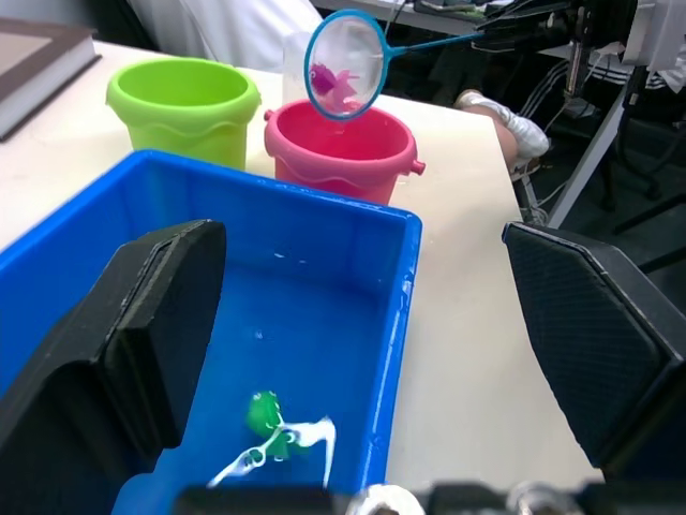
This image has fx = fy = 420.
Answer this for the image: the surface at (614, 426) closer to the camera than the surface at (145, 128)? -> Yep.
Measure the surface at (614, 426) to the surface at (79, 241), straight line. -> Roughly 25.2 cm.
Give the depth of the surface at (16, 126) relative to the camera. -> 42.3 cm.
